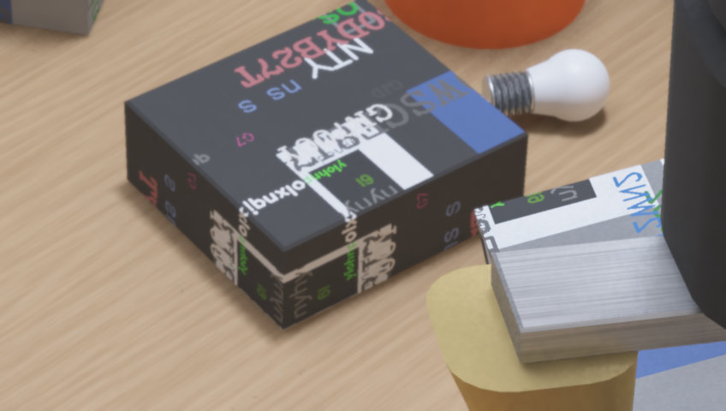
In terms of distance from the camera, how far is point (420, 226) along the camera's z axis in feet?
2.498

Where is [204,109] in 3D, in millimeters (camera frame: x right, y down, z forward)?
(-41, -25, 772)

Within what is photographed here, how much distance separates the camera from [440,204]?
76.1cm

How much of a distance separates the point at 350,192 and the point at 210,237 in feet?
0.135

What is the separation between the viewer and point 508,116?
81.7 centimetres

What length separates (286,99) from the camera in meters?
0.775

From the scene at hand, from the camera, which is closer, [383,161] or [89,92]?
[383,161]

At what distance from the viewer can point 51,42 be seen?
837 mm

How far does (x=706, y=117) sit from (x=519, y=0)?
454 mm

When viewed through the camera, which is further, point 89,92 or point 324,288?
point 89,92

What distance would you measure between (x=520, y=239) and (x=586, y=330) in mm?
108

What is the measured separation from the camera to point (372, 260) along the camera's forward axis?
75.7 centimetres

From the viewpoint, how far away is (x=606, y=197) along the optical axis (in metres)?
0.504

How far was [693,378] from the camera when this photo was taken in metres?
0.461

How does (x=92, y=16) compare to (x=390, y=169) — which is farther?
(x=92, y=16)

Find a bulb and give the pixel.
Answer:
[552,87]

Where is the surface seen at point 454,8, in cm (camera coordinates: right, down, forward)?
(2.6, -5.5, 83.2)

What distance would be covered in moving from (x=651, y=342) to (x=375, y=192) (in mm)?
356
